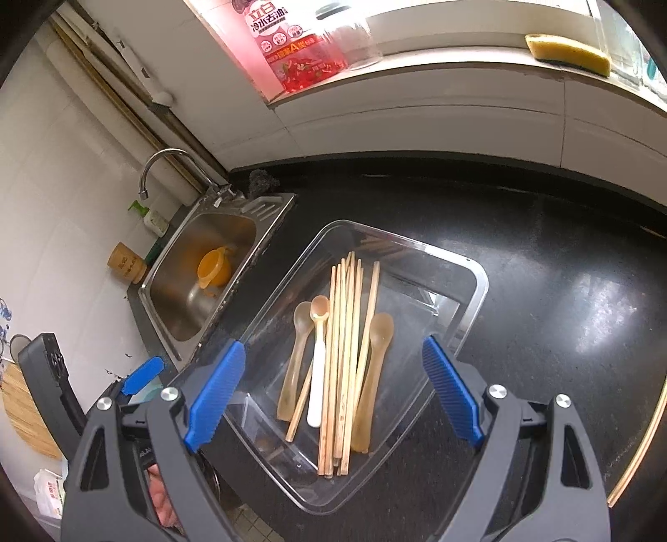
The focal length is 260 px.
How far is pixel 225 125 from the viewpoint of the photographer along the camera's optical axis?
18.63 inches

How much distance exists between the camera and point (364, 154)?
381mm

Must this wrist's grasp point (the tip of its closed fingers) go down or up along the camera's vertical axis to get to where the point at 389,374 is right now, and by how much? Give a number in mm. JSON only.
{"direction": "down", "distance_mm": 62}

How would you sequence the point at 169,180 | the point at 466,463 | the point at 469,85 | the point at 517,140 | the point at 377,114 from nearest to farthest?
1. the point at 466,463
2. the point at 469,85
3. the point at 517,140
4. the point at 377,114
5. the point at 169,180

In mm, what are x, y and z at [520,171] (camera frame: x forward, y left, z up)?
(243, -235, 128)

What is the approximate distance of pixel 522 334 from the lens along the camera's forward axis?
189 millimetres

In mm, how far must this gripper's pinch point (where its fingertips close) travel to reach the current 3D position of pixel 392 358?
132

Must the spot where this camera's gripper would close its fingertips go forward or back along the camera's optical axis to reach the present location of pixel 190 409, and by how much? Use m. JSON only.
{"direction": "back", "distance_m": 0.065}

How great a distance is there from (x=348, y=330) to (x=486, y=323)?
14.1 cm

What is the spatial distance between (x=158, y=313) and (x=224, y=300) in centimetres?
28.9

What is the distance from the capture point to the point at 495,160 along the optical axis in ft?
0.848

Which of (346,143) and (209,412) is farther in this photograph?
(346,143)

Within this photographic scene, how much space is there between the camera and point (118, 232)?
667mm

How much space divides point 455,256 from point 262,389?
0.858 feet

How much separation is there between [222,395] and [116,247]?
882 millimetres

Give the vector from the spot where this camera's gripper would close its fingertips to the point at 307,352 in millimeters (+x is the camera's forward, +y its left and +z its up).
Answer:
(151, 32, -54)

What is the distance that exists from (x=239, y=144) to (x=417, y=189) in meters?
0.429

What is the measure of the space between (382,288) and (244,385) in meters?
0.208

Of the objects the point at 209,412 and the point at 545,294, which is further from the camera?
the point at 545,294

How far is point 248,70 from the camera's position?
315 millimetres

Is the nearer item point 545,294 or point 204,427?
point 204,427

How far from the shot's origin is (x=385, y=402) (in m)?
0.217

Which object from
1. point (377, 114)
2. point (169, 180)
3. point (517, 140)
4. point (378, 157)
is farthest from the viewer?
point (169, 180)

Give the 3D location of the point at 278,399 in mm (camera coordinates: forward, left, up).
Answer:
(263, 65, -146)

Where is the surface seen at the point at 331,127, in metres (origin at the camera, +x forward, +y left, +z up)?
(0.367, 0.006, 0.236)

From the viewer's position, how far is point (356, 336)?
0.257 meters

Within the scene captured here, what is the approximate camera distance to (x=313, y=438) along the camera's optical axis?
0.222 metres
